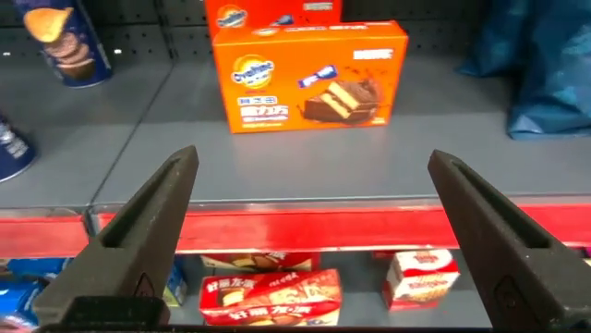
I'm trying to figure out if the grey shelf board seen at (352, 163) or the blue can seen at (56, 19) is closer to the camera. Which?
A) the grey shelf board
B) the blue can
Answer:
A) the grey shelf board
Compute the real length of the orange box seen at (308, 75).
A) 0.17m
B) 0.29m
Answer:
A) 0.17m
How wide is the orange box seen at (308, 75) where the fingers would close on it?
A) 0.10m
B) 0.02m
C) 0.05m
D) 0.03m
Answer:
A) 0.10m
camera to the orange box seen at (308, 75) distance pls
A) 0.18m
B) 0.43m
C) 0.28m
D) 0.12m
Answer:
C) 0.28m
